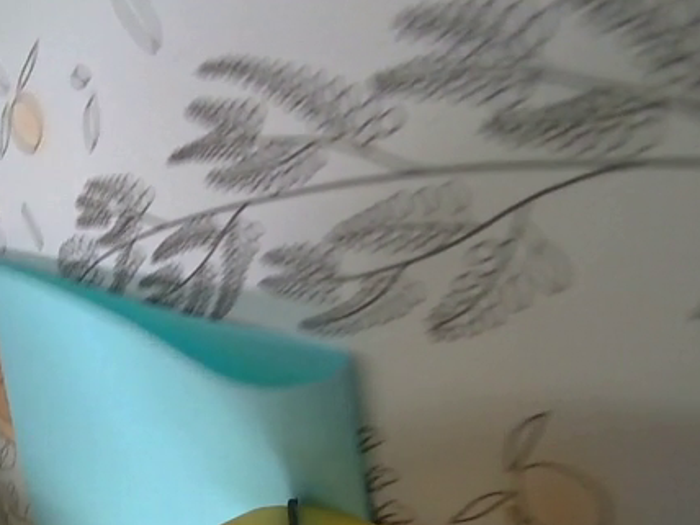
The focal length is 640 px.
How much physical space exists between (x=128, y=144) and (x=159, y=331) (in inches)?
1.13

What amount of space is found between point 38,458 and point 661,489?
0.404ft

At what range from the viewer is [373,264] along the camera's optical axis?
0.075 m

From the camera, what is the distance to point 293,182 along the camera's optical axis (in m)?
0.078

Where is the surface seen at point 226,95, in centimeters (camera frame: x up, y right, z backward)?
(2.1, -1.6, -8.0)

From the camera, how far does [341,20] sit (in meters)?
0.069

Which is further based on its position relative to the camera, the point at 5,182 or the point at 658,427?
the point at 5,182

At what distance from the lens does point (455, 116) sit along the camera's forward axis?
65mm

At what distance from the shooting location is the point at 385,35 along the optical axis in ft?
0.220

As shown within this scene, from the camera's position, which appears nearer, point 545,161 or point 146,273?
point 545,161

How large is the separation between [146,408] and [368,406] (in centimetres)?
4.4

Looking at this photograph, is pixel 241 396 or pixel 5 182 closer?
pixel 241 396

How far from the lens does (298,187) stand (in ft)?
0.255

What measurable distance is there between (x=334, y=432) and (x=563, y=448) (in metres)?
0.029

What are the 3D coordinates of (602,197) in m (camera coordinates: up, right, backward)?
(0.006, 0.022, -0.060)

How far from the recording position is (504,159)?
0.064 meters

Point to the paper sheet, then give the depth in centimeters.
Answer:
(170,422), 10.1 centimeters

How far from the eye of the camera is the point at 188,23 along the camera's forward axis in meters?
0.081
